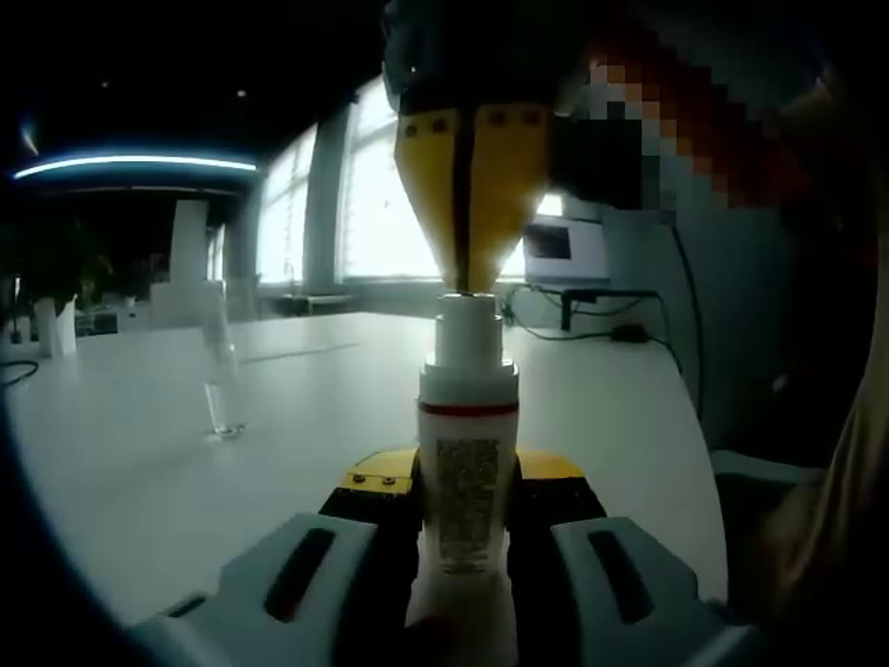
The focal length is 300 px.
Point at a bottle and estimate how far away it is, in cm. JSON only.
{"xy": [467, 406], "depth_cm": 7.4}
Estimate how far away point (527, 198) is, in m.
0.068
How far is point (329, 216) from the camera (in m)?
2.399
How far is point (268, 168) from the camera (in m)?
3.329
